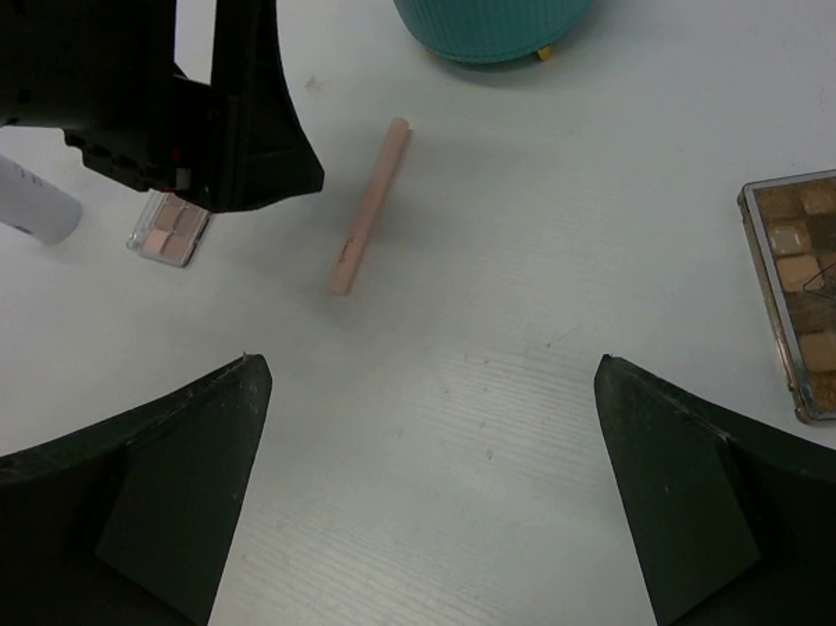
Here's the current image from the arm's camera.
Measured from the gripper's fingertips, which is farther: the white bottle @ x=27, y=203 or the brown eyeshadow palette @ x=804, y=226?
A: the white bottle
B: the brown eyeshadow palette
Answer:
A
Taking the brown eyeshadow palette @ x=804, y=226 as the fixed target, in which direction, right or left, must the pink stick @ x=395, y=143 travel within the frame?
A: right
B: left
Answer:
A
